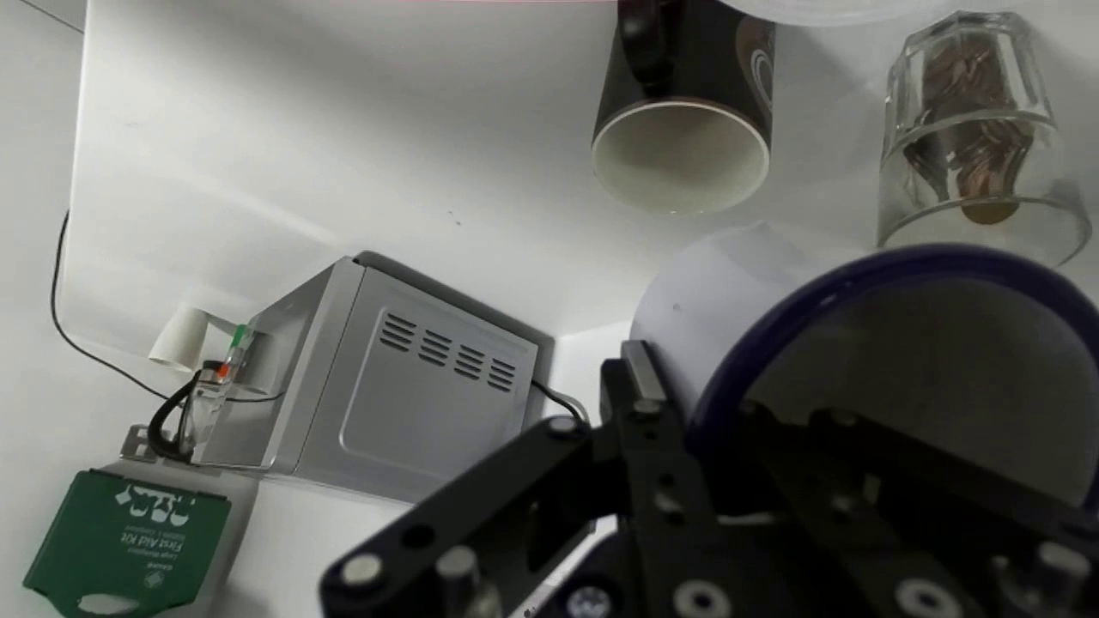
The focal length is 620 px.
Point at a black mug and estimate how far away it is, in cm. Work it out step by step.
Position in the image: (681, 140)
Edges: (600, 103), (770, 109)
Span in the image = √((770 − 600)² + (109 − 103)²) = 170 px
Real span ≈ 7.8 cm
Depth = focal length × real span / span in the image = 620 × 7.8 / 170 = 28.4 cm
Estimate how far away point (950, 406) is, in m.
0.16
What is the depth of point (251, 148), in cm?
52.8
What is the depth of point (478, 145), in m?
0.47
